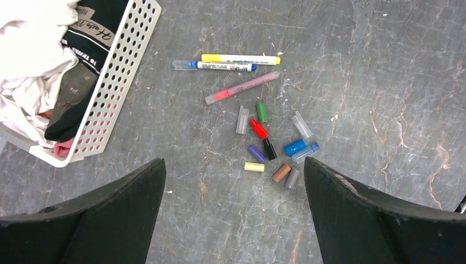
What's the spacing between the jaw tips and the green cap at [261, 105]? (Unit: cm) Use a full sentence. The separation between the fingertips and the green cap at [261, 105] measures 22.3 cm.
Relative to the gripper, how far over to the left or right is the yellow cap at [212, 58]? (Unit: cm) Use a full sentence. The lateral shift required before the jaws line up with the yellow cap at [212, 58] is 3.4 cm left.
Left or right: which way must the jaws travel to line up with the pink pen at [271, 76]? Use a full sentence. To center on the pink pen, the arm must translate right.
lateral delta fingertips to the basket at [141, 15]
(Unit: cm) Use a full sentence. The off-center distance of the basket from the gripper centerline is 13.6 cm left.
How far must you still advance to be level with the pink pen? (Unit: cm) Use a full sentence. The fingertips would come level with the pink pen after a forward move of 21.1 cm.
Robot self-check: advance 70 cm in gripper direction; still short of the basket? no
